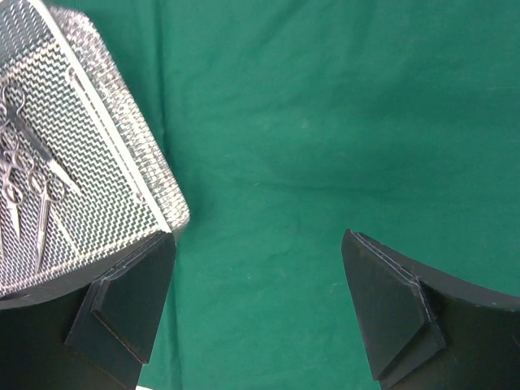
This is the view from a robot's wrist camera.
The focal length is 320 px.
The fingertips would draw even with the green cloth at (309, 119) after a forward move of 158 mm.
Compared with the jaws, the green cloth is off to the right.
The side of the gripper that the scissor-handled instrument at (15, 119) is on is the left.
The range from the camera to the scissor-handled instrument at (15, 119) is 342 mm.
